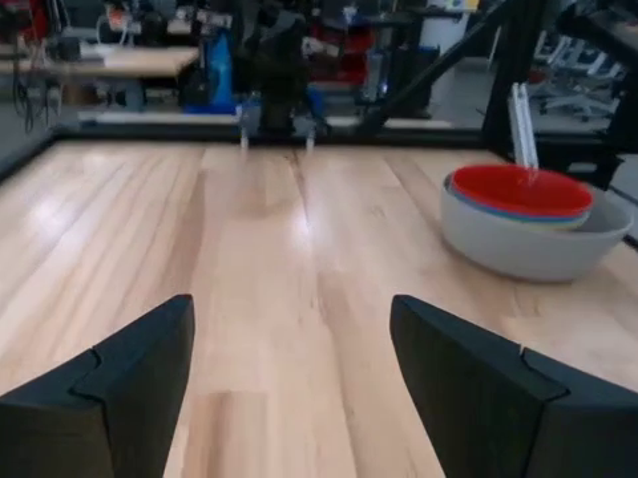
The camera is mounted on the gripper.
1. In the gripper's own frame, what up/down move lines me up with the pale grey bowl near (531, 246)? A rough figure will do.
Move 3 inches down.
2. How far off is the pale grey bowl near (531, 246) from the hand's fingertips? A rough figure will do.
It measures 13 inches.
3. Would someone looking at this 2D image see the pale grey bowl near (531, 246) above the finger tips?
Yes.
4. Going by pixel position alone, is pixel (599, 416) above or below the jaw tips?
Pixel (599, 416) appears below the jaw tips in the image.
